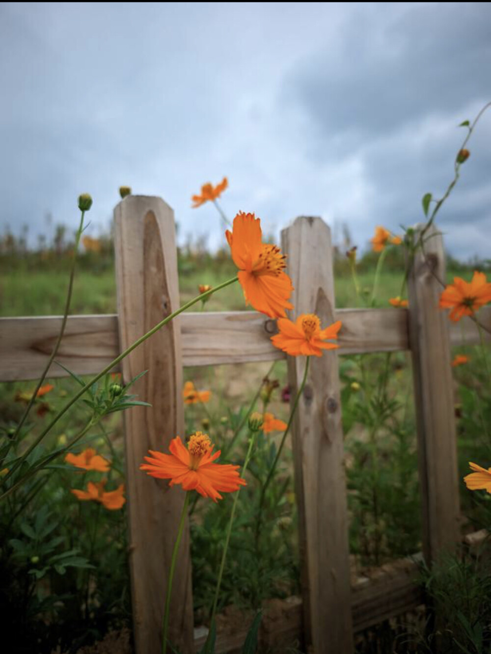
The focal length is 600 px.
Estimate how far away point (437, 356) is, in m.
0.80
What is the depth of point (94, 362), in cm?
56.0
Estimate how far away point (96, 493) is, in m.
0.58
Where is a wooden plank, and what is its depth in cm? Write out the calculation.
Position in the image: (434, 401)
Opposite edges: (429, 233), (439, 553)
Size in the image = √((439 - 429)² + (553 - 233)²) = 320 px
Real size ≈ 41.6 cm
Depth = focal length × real size / size in the image = 600 × 41.6 / 320 = 78.0 cm
